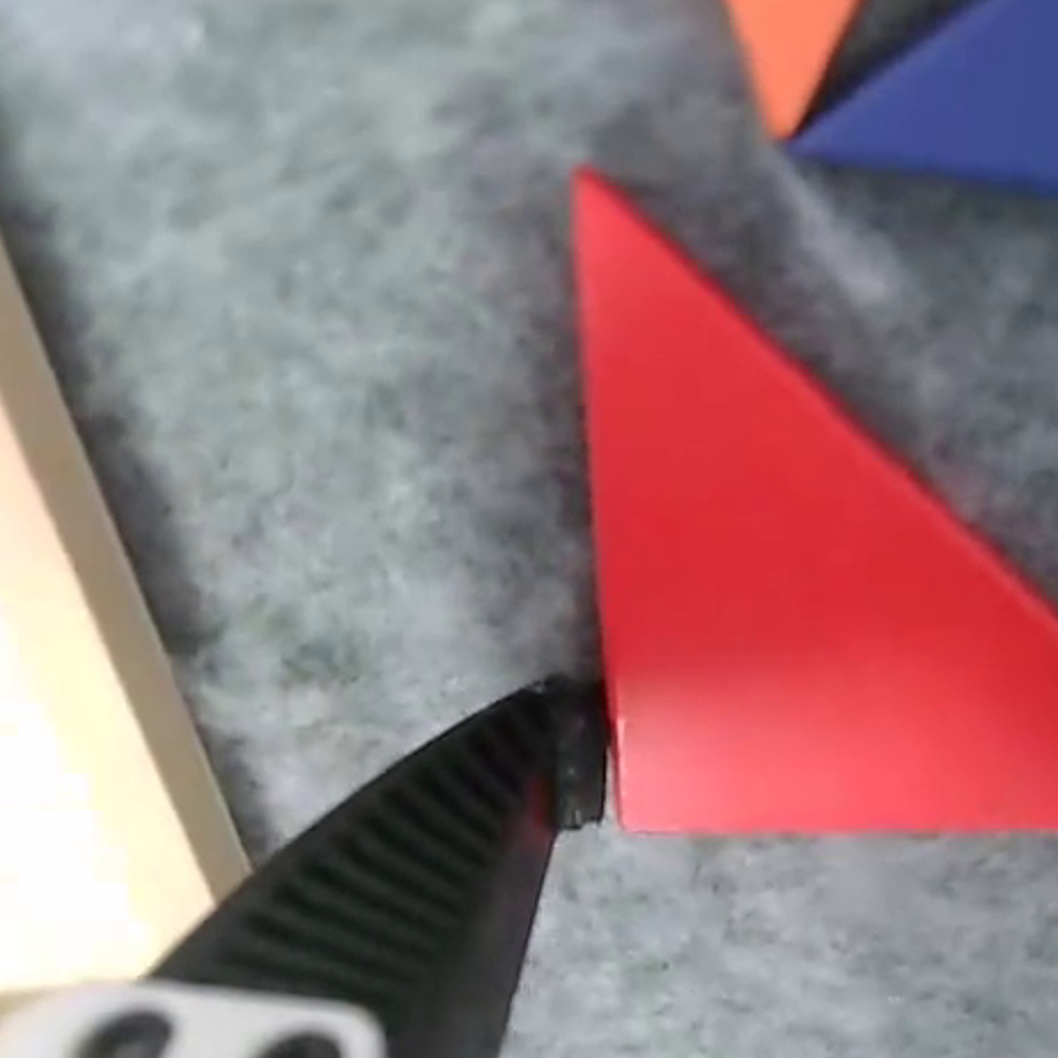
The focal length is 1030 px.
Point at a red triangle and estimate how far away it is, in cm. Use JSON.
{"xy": [804, 588], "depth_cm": 10.4}
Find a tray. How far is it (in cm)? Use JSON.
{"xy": [69, 542], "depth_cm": 10.3}
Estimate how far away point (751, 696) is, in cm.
10.7
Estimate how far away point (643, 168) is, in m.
0.092
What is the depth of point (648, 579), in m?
0.103
